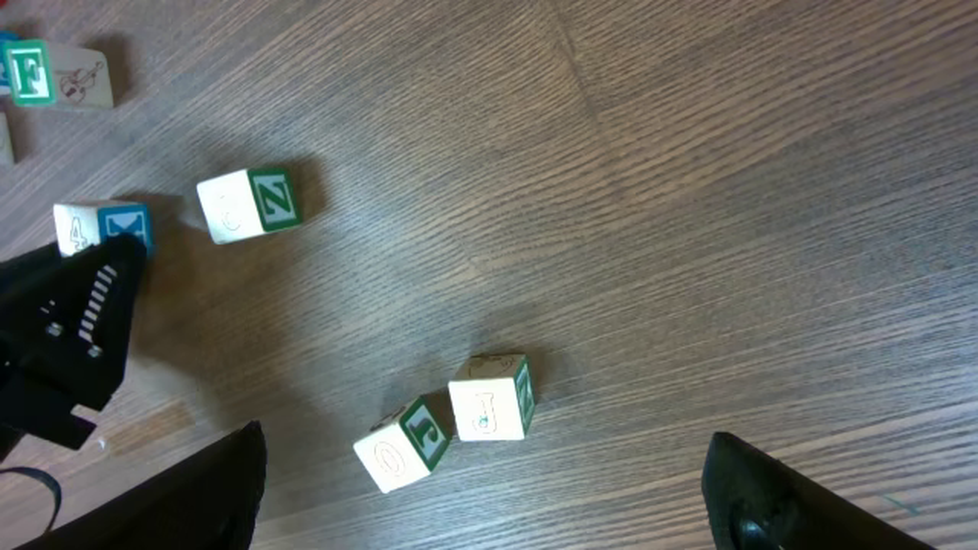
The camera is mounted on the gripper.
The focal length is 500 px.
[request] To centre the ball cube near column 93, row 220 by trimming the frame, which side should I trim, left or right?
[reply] Right.
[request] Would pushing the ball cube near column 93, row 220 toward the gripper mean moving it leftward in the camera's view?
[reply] No.
